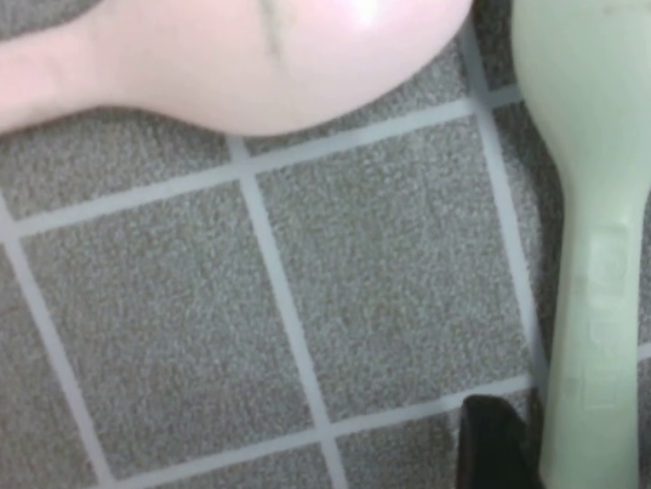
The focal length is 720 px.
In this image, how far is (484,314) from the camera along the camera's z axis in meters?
0.12

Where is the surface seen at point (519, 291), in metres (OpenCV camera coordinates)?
(0.033, 0.008, 0.122)

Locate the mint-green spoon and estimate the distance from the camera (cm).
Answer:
(611, 209), 10.9 cm

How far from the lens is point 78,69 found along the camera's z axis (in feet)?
0.35

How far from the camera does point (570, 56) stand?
0.10 meters

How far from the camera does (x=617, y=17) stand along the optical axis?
0.10m

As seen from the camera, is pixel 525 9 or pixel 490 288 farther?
pixel 490 288

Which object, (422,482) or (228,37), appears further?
(422,482)

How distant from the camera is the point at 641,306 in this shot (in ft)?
0.40

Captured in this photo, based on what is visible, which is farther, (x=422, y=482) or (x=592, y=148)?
(x=422, y=482)

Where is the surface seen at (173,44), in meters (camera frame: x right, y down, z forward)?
(-0.021, -0.028, 0.104)

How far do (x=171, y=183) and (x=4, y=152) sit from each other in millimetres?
26

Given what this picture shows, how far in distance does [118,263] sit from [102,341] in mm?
14

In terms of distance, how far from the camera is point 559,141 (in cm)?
10.8

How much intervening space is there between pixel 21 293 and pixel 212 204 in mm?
35

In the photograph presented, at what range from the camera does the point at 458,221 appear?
119 millimetres

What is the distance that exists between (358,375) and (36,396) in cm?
5.6

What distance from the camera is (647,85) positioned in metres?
0.10
